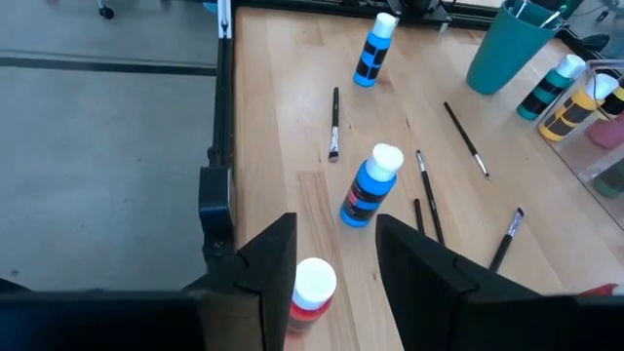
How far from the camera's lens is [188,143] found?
4.454 ft

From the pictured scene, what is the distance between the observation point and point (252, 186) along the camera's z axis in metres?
0.341

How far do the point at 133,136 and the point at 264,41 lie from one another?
3.499ft

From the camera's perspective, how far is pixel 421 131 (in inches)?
17.37

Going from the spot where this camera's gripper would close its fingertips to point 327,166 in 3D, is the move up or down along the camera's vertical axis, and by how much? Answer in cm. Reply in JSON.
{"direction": "up", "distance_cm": 2.7}

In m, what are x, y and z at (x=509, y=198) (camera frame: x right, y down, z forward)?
(0.248, 0.031, 0.393)

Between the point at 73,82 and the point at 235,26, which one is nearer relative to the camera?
the point at 235,26

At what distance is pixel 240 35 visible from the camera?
507 millimetres

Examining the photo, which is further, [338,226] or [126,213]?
[126,213]

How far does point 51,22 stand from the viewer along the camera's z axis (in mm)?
1692

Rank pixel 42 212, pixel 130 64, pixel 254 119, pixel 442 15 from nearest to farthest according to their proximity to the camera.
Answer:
pixel 254 119 → pixel 442 15 → pixel 42 212 → pixel 130 64

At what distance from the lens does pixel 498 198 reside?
1.278 ft

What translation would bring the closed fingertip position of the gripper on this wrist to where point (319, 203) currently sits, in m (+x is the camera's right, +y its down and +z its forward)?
(-0.001, 0.014, 0.233)

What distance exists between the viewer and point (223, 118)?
389mm

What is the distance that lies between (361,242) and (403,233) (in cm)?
24.1

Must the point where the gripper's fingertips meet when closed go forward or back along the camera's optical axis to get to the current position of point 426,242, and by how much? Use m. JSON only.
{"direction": "back", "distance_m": 0.027}

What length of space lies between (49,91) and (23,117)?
17.4 centimetres

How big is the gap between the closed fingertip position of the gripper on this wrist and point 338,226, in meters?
0.223

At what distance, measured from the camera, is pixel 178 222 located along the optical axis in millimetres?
1136

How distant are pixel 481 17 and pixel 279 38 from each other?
45.4 centimetres

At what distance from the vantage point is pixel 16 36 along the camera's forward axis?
62.20 inches

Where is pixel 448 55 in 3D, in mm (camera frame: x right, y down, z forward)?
(255, -218, 583)

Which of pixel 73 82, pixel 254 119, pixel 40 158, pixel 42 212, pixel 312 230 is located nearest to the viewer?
pixel 312 230

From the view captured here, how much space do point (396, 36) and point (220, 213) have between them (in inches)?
19.52

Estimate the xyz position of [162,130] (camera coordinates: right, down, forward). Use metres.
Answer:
(-0.646, -0.187, 1.378)

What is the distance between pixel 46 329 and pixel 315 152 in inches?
13.92

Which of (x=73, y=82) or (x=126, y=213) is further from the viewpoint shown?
(x=73, y=82)
